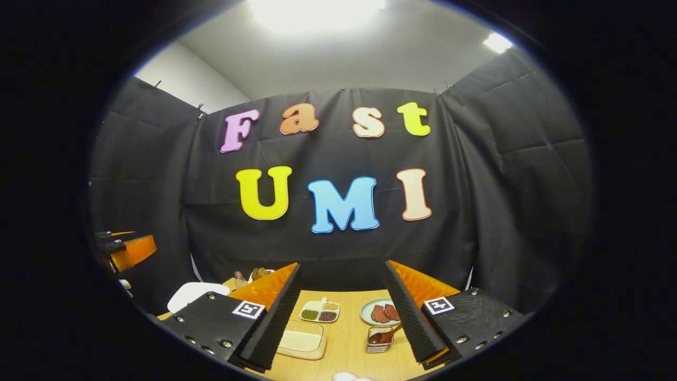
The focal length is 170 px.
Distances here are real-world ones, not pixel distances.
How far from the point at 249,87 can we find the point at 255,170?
2253mm

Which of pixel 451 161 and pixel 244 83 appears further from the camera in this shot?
pixel 244 83

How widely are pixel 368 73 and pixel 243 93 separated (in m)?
2.02

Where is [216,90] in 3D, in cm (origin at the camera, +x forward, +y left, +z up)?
(153.4, 182.2, 173.0)

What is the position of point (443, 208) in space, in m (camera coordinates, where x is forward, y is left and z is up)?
(0.810, -0.564, -0.087)

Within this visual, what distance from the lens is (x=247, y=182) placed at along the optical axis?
2.803ft

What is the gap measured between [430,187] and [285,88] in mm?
2482

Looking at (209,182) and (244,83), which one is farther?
(244,83)

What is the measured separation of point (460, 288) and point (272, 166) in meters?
1.36

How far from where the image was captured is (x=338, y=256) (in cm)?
84.3

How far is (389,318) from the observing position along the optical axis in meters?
0.45

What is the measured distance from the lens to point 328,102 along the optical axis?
91.1 centimetres

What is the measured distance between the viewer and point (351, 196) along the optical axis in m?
0.87

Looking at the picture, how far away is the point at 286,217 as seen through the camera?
857 mm

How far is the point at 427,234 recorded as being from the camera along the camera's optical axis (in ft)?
2.64

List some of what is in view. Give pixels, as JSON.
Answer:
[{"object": "small holder", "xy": [378, 340]}, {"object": "tray", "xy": [303, 340]}]

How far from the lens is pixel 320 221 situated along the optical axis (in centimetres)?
86.1
